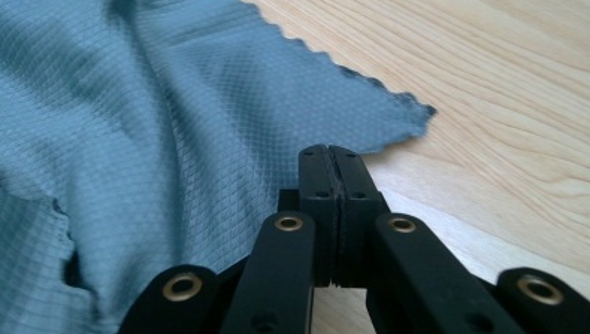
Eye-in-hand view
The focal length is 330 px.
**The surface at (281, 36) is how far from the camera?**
0.152 meters.

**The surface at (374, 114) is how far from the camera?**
0.126 meters.

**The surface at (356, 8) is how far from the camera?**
0.166 meters.

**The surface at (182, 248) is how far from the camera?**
0.098 meters.

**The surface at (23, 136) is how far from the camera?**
0.110 meters.

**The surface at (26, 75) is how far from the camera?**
0.124 meters.

